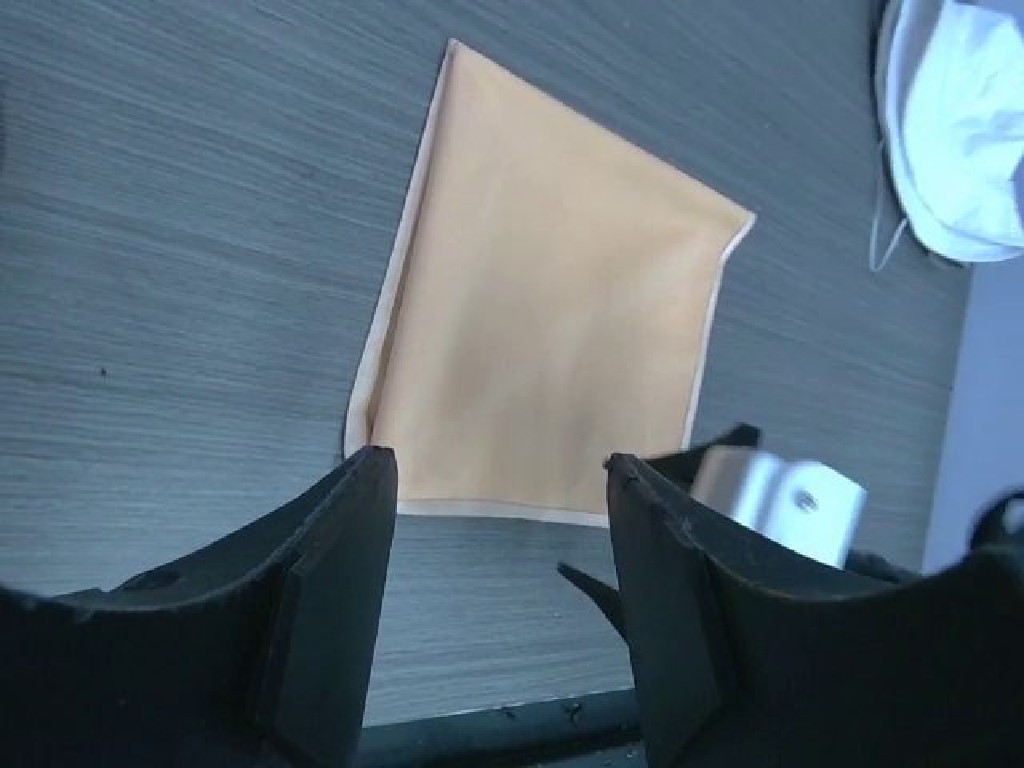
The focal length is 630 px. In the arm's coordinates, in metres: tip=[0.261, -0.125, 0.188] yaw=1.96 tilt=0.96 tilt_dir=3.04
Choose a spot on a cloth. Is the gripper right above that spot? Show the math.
Cloth: at (538, 340)
Spot straight below the gripper: (291, 402)
Gap right in the picture ≈ 0.145 m
Gap up in the picture ≈ 0.030 m
Picture right, in the arm's axes = (cos(yaw), sin(yaw)) = (cos(1.96), sin(1.96)) = (-0.379, 0.925)
Picture up, in the arm's axes = (-sin(yaw), cos(yaw)) = (-0.925, -0.379)
Move = gap right * picture right + gap up * picture up = 0.145 * (-0.379, 0.925) + 0.030 * (-0.925, -0.379) = (-0.083, 0.123) m
New position = tip + move = (0.261, -0.125) + (-0.083, 0.123) = (0.178, -0.002) m
Distance to move = sqrt((-0.083)^2 + 0.123^2) = 0.148 m
Lined up (within 0.02 m)? 0.148 >= 0.02, so no
